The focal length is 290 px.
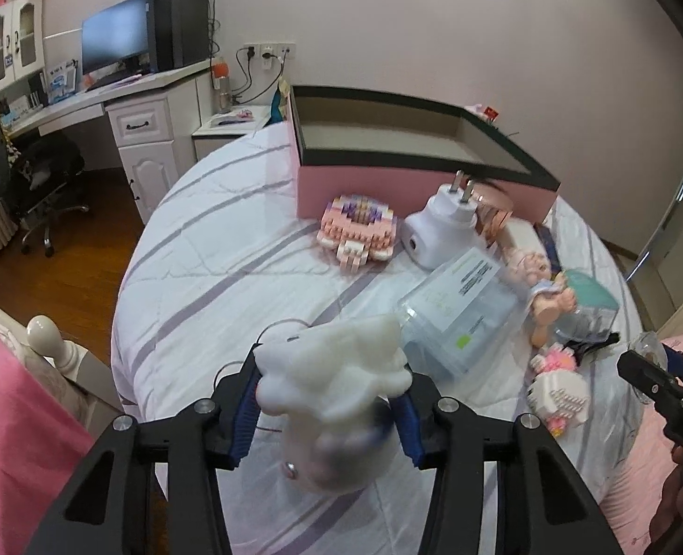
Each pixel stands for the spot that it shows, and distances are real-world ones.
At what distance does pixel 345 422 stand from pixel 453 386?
0.297ft

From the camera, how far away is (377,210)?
202mm

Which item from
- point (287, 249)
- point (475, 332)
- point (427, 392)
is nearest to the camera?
point (427, 392)

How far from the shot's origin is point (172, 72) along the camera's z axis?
2.434ft

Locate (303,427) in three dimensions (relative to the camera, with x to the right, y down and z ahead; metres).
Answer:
(-0.011, 0.046, 0.078)

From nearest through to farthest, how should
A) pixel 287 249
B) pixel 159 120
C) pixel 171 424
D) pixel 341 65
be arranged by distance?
1. pixel 171 424
2. pixel 287 249
3. pixel 159 120
4. pixel 341 65

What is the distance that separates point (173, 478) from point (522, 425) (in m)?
0.093

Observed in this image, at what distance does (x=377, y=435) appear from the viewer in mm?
84

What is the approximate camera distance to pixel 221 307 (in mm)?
155

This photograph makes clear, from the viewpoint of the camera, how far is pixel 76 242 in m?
1.058

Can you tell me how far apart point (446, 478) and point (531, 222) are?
0.315 metres

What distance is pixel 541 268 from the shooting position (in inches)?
7.00

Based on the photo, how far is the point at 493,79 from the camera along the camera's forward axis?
107.0cm

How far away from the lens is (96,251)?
104.5cm

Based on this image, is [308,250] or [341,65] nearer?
[308,250]

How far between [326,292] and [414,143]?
0.967 feet

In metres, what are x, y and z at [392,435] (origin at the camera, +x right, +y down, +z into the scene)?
(0.019, 0.057, 0.092)

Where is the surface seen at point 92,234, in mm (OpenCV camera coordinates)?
(-1346, -235, 1112)

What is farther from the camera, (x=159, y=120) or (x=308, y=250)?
(x=159, y=120)

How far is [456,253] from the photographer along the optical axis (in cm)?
19.3

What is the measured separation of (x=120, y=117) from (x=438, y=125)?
1118 millimetres

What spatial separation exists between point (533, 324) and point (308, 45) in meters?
1.433

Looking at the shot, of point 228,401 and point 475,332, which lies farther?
point 475,332
